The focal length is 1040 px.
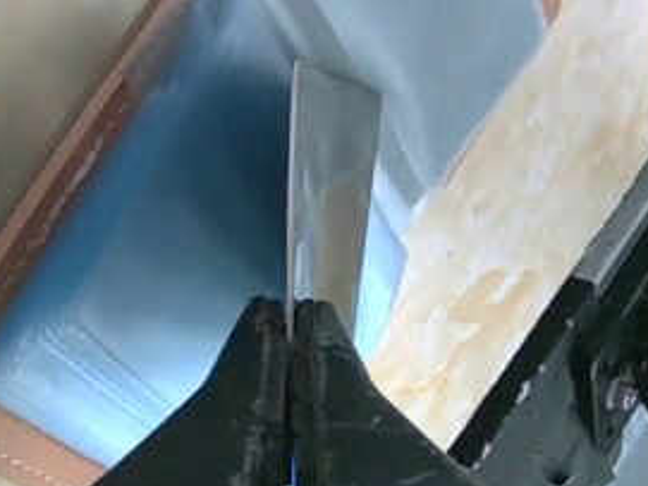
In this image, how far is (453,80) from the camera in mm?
224

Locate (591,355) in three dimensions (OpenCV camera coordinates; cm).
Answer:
(9.2, 3.8, 36.1)

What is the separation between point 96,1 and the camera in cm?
14.7

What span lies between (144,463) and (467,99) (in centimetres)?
16.2

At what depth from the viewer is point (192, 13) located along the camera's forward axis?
0.16 m

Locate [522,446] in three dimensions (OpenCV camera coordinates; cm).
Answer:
(6.7, 6.8, 35.5)

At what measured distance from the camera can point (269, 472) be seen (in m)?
0.09

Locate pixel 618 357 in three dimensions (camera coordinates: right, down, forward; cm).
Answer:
(10.6, 4.1, 37.9)

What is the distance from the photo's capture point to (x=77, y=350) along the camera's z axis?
5.82 inches

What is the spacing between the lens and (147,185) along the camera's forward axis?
0.502 ft

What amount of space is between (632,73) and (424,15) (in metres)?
0.15

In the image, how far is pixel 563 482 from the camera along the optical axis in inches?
15.17

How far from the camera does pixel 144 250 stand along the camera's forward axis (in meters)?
0.15

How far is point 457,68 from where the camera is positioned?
22.4 centimetres

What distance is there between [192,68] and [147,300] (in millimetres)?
36

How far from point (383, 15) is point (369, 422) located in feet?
0.37
